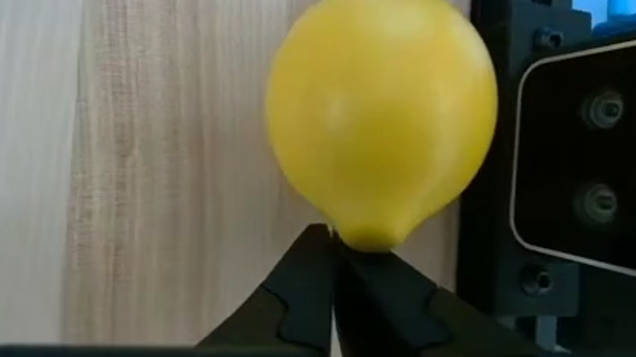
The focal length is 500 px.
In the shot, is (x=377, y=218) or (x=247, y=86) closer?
(x=377, y=218)

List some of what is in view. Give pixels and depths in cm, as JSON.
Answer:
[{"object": "lemon", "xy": [383, 109], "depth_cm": 8.6}]

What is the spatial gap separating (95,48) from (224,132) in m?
0.034

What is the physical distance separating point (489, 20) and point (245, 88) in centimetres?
6.6

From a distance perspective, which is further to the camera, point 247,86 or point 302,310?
point 247,86

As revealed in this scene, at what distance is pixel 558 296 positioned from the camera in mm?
130

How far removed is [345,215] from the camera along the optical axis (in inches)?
3.65

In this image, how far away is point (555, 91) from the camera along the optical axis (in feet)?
0.355

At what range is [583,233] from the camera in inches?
4.00

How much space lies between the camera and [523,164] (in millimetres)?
115

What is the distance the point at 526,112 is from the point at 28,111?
109 mm

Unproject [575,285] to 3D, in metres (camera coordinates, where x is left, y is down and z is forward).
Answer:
(-0.063, 0.026, 0.130)

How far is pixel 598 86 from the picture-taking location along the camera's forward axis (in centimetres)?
9.9

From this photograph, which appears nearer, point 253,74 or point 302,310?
point 302,310

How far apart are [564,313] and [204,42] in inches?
4.35

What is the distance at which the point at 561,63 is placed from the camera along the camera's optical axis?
107 millimetres

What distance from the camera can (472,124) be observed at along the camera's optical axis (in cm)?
9.3

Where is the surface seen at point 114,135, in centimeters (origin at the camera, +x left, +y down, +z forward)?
(4.5, -0.9, 10.5)
